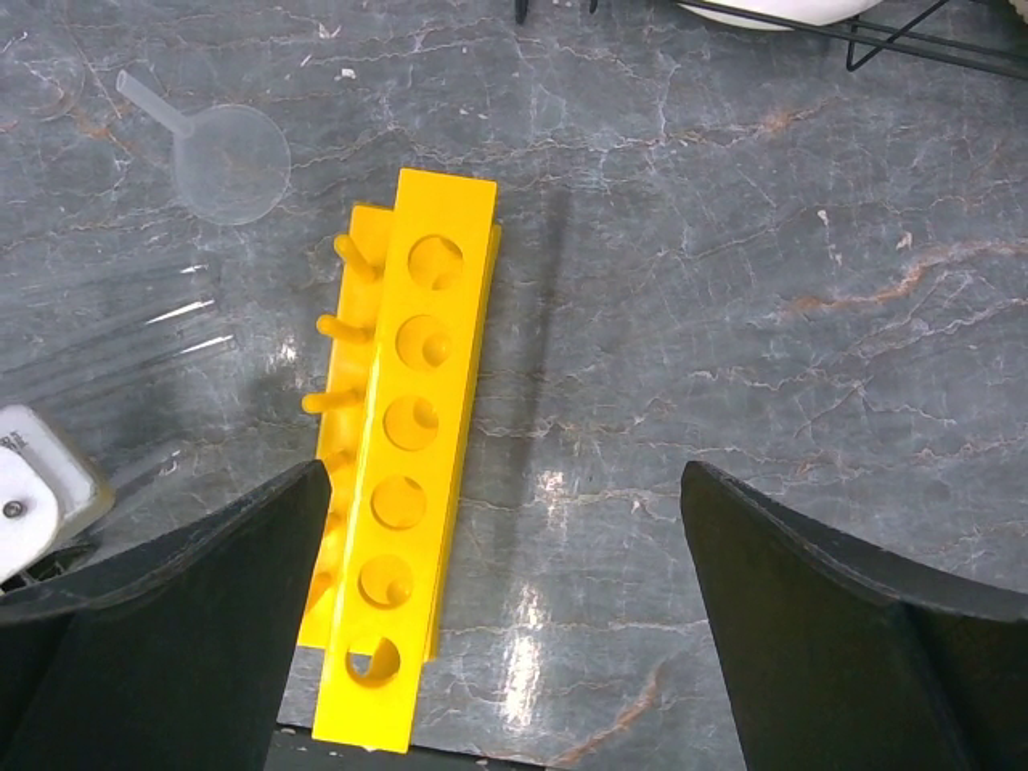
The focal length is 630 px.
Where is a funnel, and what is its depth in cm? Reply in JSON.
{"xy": [225, 161], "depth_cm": 33.1}
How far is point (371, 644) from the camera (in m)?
0.254
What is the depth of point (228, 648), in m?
0.097
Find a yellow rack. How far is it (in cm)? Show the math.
Location: (426, 466)
Endpoints: (335, 740), (424, 170)
Apparent size = sqrt((424 - 335)^2 + (740 - 170)^2) = 577 px
Physical size: about 22.7 cm
Depth = focal length * physical size / apparent size = 630 * 22.7 / 577 = 24.8 cm
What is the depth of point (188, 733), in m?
0.085
